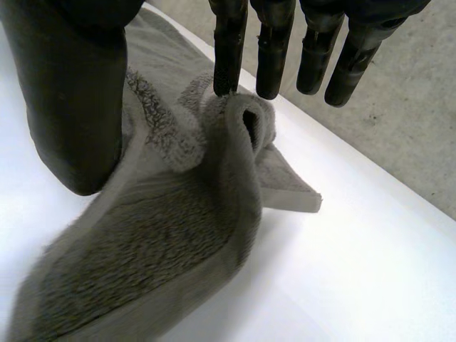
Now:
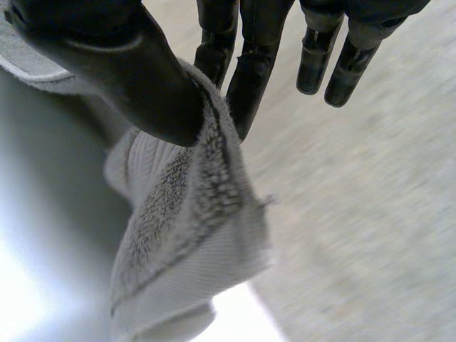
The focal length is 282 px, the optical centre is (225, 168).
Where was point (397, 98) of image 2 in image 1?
out of view
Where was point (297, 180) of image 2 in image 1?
[419, 53]
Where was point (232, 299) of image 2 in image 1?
[381, 178]
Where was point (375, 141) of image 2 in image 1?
out of view
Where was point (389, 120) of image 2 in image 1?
out of view
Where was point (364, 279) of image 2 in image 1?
out of view
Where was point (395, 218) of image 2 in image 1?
out of view
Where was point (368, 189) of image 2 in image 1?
out of view
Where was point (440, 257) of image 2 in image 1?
out of view
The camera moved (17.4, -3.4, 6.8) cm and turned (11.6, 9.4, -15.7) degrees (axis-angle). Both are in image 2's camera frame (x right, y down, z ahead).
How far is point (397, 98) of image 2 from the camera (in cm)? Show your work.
Same point in image 1: out of view, so can't triangulate
Depth ≈ 50.8 cm
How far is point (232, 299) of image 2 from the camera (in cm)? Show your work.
Same point in image 1: (381, 178)
Lens distortion: small
Without the rotation = (381, 178) rotated by (-11.6, -9.4, 15.7) degrees = (315, 268)
Parallax in x = 315 - 232 = 83 px
Pixels from centre = 315 - 225 = 90 px
Depth = (focal length · move right - pixels from centre · move ahead) / parallax = (282 · 17.4 - 90 · 6.8) / 83 = (4906.8 - 612) / 83 = 4294.8 / 83 = 51.7 cm
